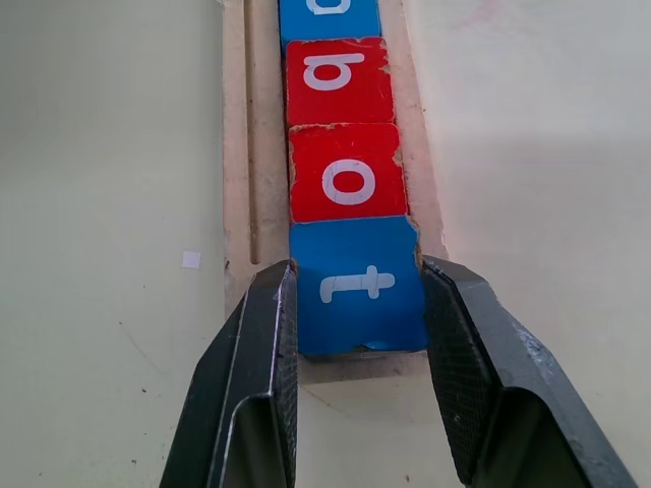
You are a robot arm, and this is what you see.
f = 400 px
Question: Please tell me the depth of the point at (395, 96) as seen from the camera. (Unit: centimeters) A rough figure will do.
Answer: Somewhere near 13 cm.

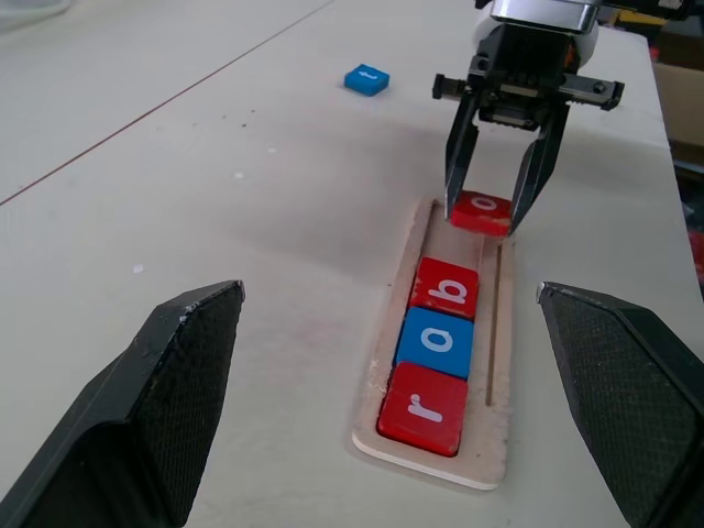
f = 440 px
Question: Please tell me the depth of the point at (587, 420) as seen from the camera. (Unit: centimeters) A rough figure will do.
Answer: Somewhere near 8 cm.

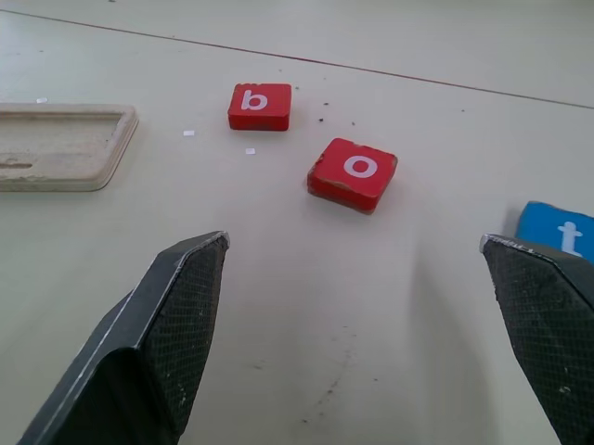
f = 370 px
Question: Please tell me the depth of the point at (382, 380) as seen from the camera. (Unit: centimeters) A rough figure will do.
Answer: Somewhere near 11 cm.

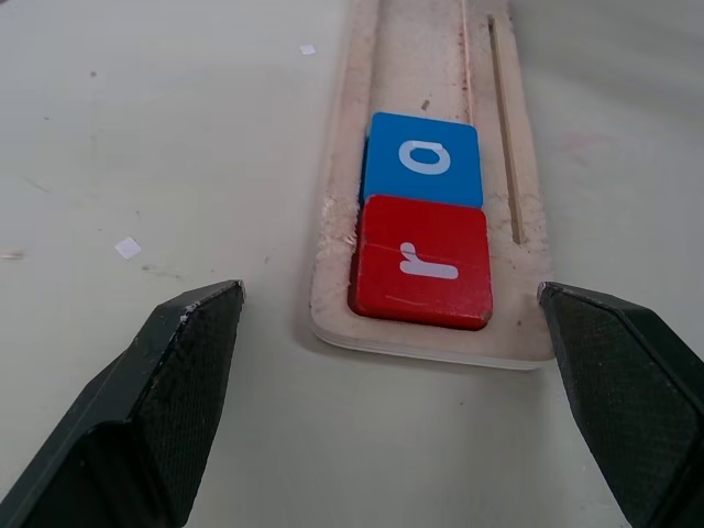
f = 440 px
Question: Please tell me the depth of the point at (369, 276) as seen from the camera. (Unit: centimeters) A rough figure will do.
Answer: Somewhere near 10 cm.

